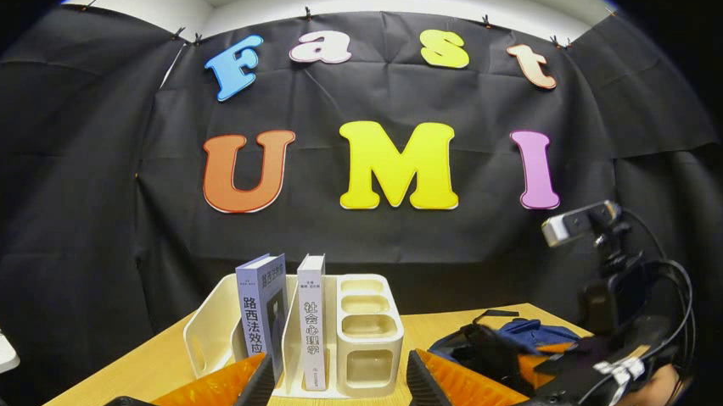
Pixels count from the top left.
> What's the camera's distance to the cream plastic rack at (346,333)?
Depth: 35.5 cm.
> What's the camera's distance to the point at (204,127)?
Depth: 76.6 cm.
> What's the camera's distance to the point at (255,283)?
Depth: 32.0 cm.
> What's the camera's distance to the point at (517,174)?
Depth: 73.1 cm.
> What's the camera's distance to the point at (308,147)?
Depth: 76.9 cm.
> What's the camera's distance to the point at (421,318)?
Depth: 67.6 cm.
